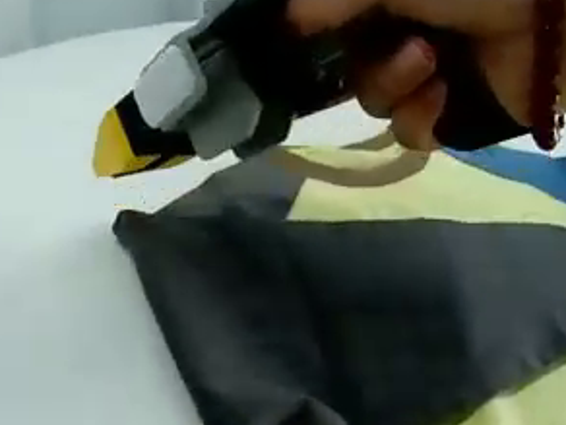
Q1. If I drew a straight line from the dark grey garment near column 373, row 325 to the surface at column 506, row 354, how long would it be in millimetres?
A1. 63mm

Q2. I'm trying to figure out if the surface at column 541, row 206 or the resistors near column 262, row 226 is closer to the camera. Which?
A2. I can't find the resistors in this picture.

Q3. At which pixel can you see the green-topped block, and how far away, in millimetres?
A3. I can't answer that: there isn't a green-topped block in the photo.

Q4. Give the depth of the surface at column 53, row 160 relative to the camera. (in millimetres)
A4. 282mm

